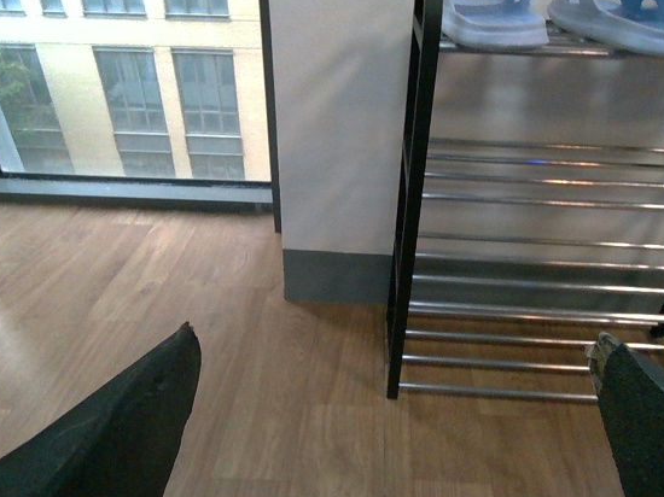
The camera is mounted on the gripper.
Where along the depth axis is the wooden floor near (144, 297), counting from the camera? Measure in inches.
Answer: Approximately 37.3 inches.
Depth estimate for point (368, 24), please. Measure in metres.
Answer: Approximately 0.619 metres.
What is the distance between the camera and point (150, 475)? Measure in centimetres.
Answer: Approximately 8.0 centimetres.
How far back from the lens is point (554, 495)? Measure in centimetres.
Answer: Approximately 58.7 centimetres.
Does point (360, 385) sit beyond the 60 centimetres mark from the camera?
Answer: Yes.
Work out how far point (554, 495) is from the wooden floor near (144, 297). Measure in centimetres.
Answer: Approximately 76.6 centimetres.
